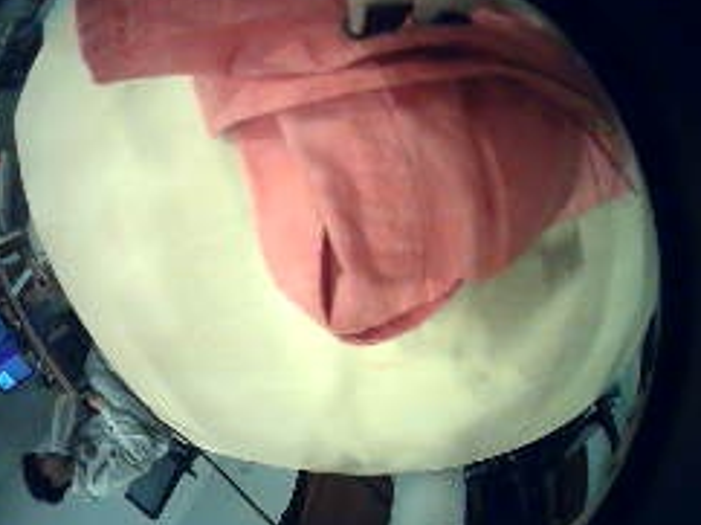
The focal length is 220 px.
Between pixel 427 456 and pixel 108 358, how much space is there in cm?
45.1

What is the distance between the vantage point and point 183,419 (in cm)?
19.1

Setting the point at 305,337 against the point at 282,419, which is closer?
the point at 305,337

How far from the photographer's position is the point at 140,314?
0.13 metres

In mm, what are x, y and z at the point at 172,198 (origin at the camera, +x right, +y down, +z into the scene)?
(-96, -41, 94)

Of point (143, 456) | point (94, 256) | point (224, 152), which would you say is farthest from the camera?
point (143, 456)

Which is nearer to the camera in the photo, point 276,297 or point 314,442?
point 276,297

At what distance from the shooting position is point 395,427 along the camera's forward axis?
149mm

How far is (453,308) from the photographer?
0.11m

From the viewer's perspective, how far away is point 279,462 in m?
0.20

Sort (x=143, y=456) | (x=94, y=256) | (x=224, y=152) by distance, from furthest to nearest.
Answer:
(x=143, y=456), (x=94, y=256), (x=224, y=152)

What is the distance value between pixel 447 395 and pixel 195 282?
0.610 ft

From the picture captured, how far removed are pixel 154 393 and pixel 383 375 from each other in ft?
0.99

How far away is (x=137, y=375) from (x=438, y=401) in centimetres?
35.0

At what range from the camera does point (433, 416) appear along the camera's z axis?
0.14 metres

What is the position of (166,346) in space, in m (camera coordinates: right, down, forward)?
(-0.161, 0.075, 0.137)

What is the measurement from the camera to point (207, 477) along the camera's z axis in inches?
36.57

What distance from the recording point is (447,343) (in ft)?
0.39

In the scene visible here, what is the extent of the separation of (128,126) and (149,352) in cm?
21.4

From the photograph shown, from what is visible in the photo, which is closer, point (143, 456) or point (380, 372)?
point (380, 372)

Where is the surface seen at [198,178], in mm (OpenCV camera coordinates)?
(-74, -47, 91)

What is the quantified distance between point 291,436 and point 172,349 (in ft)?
0.48

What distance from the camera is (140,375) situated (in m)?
0.17
